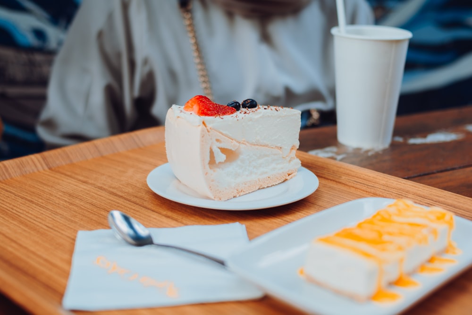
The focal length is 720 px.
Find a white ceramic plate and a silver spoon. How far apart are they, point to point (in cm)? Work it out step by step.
White ceramic plate: at (241, 202), depth ≈ 67.9 cm
Silver spoon: at (142, 234), depth ≈ 60.8 cm
Gap across the image ≈ 8.8 cm
Depth gap = 67.9 − 60.8 = 7.1 cm
Straight-line distance = √(gap across the image² + depth gap²) = √(8.8² + 7.1²) = 11.3 cm
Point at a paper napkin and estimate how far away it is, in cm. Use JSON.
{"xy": [155, 269], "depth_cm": 56.6}
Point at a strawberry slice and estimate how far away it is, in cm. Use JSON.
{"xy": [207, 107], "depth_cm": 71.9}
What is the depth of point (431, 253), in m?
0.560
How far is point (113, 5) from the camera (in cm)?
121.9
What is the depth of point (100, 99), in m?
1.229
